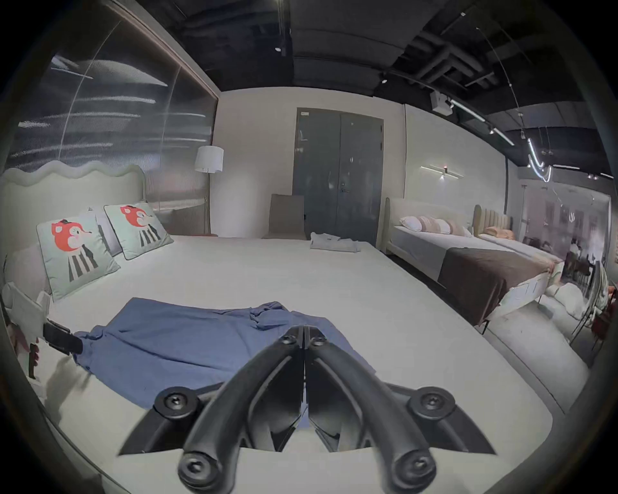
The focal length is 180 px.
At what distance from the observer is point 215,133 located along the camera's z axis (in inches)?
94.02

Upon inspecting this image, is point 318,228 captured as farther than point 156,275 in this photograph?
Yes

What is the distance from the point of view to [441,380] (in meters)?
0.234

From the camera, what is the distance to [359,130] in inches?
99.66

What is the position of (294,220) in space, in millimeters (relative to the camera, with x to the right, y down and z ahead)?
(-150, -295, 1960)

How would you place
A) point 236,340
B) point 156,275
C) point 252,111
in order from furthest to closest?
point 252,111, point 156,275, point 236,340

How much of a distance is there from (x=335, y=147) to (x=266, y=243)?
222.1 centimetres

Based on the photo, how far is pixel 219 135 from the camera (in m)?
2.407

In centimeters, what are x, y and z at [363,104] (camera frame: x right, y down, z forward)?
(92.2, -244.2, 239.7)

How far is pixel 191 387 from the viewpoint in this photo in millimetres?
210

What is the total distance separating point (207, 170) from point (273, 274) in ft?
6.658

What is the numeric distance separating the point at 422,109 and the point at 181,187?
168.25 inches

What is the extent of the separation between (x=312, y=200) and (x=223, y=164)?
1550 mm

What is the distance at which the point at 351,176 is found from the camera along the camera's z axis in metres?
2.739

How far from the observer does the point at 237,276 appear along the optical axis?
0.669m

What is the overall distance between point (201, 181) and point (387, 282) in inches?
110.22

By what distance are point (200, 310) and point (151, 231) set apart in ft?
2.934

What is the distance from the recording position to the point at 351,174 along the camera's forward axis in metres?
2.726

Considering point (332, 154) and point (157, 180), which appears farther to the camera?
point (332, 154)

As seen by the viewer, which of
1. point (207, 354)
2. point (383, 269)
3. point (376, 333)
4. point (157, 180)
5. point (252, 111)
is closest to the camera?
point (207, 354)

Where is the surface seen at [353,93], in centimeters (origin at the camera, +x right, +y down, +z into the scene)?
(76.8, -264.9, 233.1)

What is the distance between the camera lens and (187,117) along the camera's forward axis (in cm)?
165.3

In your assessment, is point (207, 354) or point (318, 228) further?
point (318, 228)
